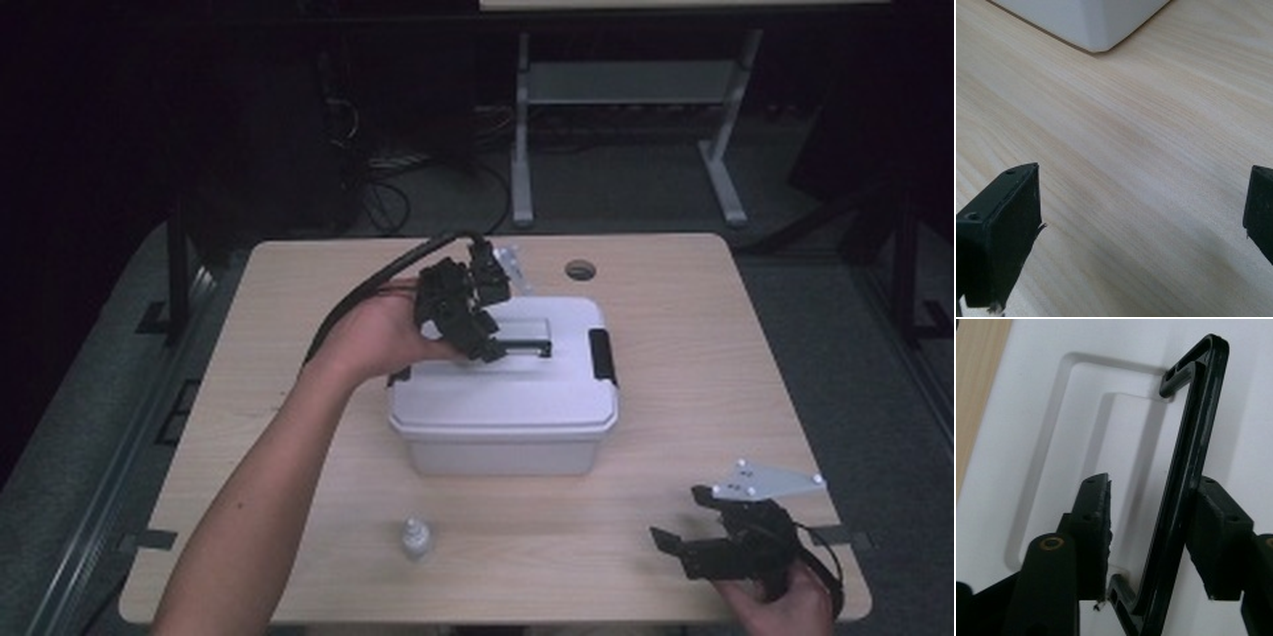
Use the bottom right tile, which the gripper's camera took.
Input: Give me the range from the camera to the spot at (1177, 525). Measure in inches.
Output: 3.6in.
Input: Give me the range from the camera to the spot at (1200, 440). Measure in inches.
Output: 3.6in.
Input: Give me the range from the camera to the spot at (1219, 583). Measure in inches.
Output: 3.0in.
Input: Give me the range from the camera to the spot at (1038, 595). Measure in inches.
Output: 2.1in.
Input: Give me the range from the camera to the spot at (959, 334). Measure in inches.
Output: 12.9in.
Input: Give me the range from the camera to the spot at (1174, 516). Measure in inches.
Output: 3.6in.
